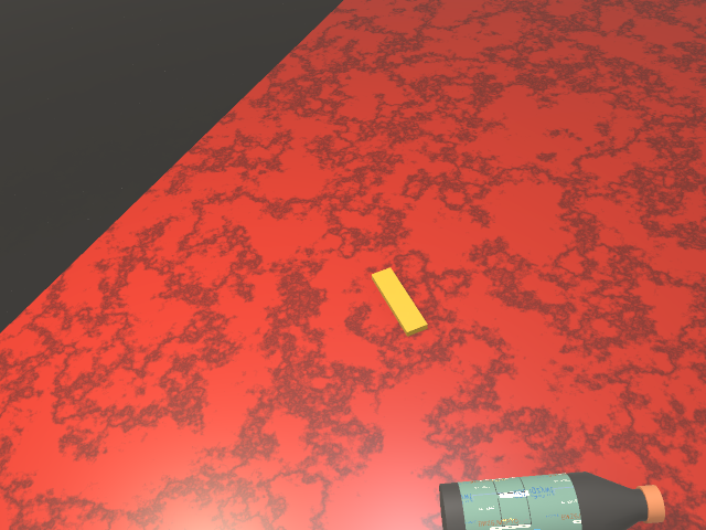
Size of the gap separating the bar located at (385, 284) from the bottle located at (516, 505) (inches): 7.7
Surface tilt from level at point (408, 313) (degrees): 0
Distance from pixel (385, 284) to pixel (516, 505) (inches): 12.6
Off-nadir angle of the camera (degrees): 44
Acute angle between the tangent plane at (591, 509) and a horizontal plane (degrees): 25
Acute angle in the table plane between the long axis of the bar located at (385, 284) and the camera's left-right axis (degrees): 67
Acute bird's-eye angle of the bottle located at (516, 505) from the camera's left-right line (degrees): 3
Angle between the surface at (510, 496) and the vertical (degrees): 84
